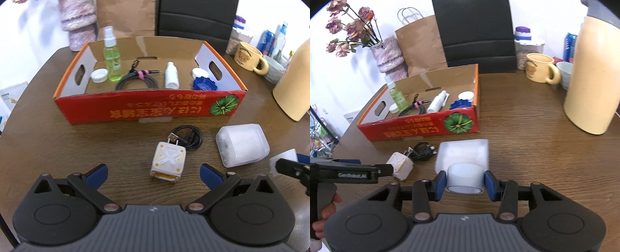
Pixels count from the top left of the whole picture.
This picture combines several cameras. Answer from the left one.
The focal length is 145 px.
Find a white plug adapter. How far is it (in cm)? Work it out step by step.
Location: (167, 161)
Endpoints: (154, 153), (184, 160)
Size in pixels = √((184 − 154)² + (160 − 153)²) = 31 px
Physical size ≈ 4.0 cm
Distance = focal length × physical size ÷ size in pixels = 145 × 4.0 ÷ 31 = 18.7 cm
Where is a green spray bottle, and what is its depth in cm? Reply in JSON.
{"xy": [112, 58], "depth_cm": 25.9}
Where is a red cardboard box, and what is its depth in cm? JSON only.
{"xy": [135, 110], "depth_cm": 22.9}
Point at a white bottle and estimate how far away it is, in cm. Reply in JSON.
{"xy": [171, 75], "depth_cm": 29.0}
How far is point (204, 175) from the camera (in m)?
0.124
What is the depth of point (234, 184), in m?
0.077
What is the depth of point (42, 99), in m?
0.280
